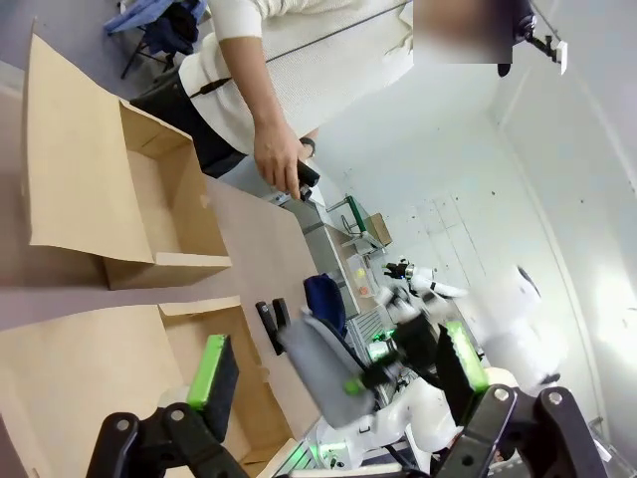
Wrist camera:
**What distance is there between point (585,149) and point (152,60)? Give it in centimetres.**
341 cm

**what is distance of point (152,60) to the camera
Give it in centimetres.**
225 cm

**How far is point (464,86) from me, looking through this camera? Give it in centimetres.**
298 cm

